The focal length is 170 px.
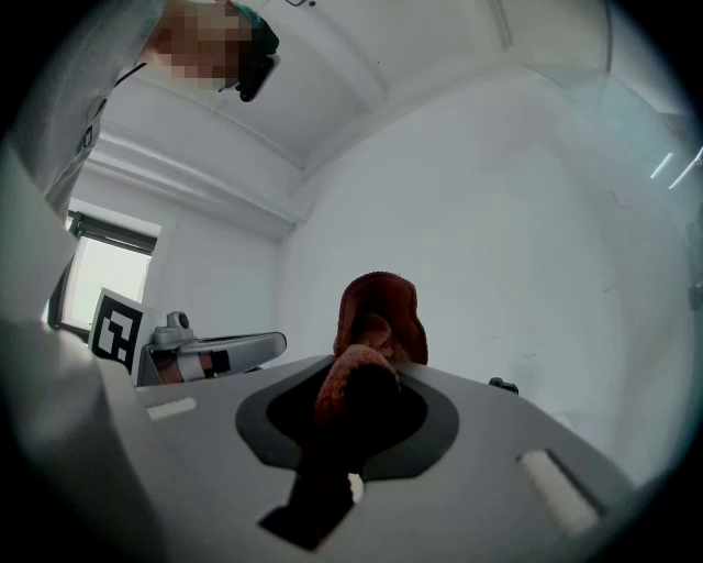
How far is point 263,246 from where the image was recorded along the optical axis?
1429mm

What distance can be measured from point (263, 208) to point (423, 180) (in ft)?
3.66

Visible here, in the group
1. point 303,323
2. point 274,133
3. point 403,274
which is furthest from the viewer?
point 274,133

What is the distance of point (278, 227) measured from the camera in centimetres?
137.6

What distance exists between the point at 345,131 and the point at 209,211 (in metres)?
1.52

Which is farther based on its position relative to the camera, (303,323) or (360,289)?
(303,323)

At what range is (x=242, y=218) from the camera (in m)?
1.20

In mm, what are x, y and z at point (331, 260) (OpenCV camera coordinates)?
(-128, -103, 1029)

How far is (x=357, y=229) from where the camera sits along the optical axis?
3.056 ft

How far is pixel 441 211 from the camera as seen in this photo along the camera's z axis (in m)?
0.64

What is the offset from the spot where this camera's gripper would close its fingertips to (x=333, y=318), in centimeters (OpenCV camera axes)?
(-9.8, 18.7, 82.4)

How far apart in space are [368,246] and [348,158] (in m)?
0.82

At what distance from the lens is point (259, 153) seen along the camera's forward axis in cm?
141.7

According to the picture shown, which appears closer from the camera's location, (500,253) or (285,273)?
(500,253)

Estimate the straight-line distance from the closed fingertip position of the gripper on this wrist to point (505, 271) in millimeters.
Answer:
647

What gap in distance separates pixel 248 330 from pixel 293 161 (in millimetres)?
1939

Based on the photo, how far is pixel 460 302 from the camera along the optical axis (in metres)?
0.54

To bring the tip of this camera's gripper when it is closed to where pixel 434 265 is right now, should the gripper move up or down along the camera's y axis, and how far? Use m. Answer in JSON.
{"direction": "up", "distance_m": 0.097}

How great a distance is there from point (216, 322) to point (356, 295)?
1398 millimetres

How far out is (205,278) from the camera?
1018 mm

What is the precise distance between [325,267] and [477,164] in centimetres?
98.2

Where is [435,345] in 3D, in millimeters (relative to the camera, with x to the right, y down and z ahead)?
(320, 265, 568)

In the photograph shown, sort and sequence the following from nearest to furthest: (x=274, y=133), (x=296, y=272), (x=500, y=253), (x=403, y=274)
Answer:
(x=500, y=253), (x=403, y=274), (x=296, y=272), (x=274, y=133)

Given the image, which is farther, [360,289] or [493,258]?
[493,258]

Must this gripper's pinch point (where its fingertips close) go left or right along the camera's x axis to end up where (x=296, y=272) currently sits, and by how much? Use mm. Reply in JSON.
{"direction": "left", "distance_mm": 432}

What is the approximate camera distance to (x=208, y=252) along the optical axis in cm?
105.5

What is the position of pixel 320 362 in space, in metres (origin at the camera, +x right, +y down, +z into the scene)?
(-0.019, 0.053, 0.094)
